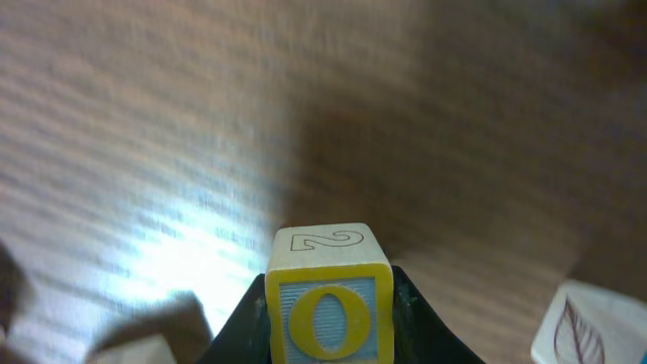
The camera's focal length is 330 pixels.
| the spot at (x=597, y=309) z-depth | 9.8 centimetres |
| Distance (the spot at (x=480, y=292), the spot at (x=96, y=290)) | 12.6 centimetres |
| the spot at (x=408, y=65) depth estimate | 9.6 centimetres |
| distance from camera to the spot at (x=480, y=292) | 11.1 centimetres |
| distance from camera to the spot at (x=412, y=178) | 10.2 centimetres |
| 3D distance between the spot at (x=412, y=178) and the spot at (x=328, y=159) | 2.7 centimetres |
